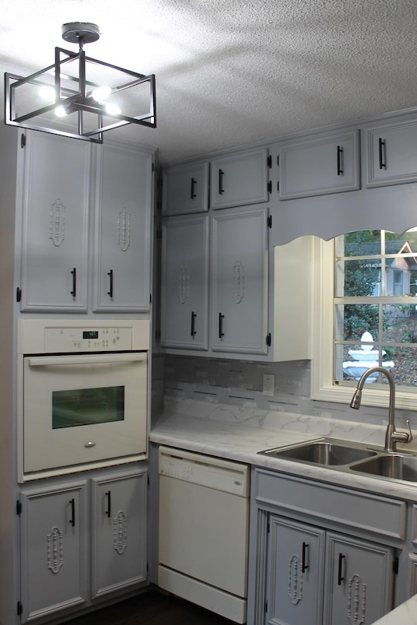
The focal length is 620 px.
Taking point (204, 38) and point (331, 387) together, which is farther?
point (331, 387)

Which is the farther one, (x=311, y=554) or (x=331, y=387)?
(x=331, y=387)

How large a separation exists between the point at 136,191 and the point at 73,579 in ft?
6.70

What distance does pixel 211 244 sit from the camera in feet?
11.8

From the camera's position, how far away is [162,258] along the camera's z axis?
153 inches

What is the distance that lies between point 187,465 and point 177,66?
6.39 feet

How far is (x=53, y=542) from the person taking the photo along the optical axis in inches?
121

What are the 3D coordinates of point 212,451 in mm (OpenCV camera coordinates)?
(18, 698, 3129)

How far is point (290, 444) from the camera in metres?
3.17

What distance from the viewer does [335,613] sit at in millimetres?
2628

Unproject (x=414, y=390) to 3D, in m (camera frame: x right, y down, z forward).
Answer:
(1.04, 0.39, 3.13)

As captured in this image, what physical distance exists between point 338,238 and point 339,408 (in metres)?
0.94

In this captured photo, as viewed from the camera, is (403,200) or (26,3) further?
(403,200)

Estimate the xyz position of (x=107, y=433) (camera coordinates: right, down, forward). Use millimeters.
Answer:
(-532, 641, 3303)

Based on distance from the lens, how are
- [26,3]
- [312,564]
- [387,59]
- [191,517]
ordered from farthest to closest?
[191,517] → [312,564] → [387,59] → [26,3]

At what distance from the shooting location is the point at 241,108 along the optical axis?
112 inches

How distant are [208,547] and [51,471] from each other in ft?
2.86

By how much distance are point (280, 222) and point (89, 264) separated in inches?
40.1

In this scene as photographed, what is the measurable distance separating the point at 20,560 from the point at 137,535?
66cm

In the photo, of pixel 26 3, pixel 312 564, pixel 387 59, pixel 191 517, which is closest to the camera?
pixel 26 3

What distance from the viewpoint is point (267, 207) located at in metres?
3.33

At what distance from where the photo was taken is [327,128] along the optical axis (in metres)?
3.05

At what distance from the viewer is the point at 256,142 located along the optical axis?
3357mm
